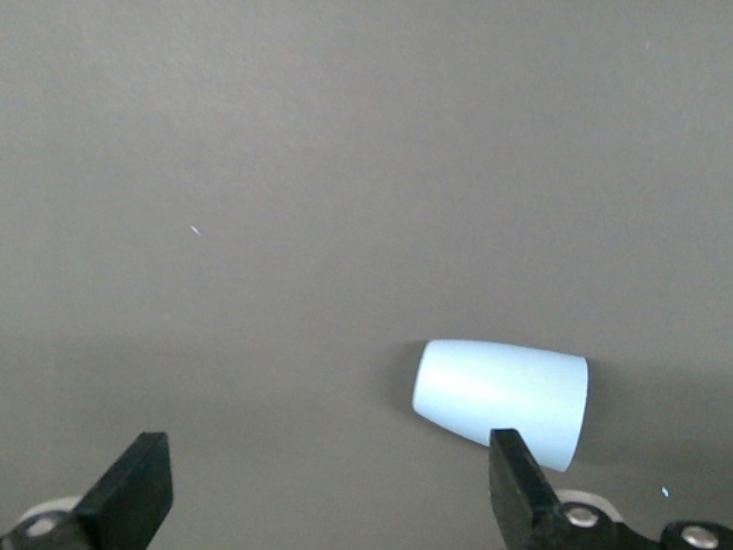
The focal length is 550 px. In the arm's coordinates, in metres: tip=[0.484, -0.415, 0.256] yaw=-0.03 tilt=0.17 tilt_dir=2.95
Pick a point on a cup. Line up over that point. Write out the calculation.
Cup: at (504, 399)
Going straight down, the gripper lands at: (412, 318)
Gap right in the image ≈ 0.064 m
Gap up in the image ≈ -0.040 m
Image right, in the arm's axes = (cos(yaw), sin(yaw)) = (cos(-0.03), sin(-0.03)) = (1.000, -0.030)
Image up, in the arm's axes = (-sin(yaw), cos(yaw)) = (0.030, 1.000)
Move = gap right × image right + gap up × image up = 0.064 × (1.000, -0.030) + (-0.040) × (0.030, 1.000) = (0.063, -0.042) m
New position = tip + move = (0.484, -0.415) + (0.063, -0.042) = (0.547, -0.457) m
Distance to move = √(0.063² + (-0.042)²) = 0.076 m
Lined up before the move (within 0.02 m)? 0.076 ≥ 0.02, so no
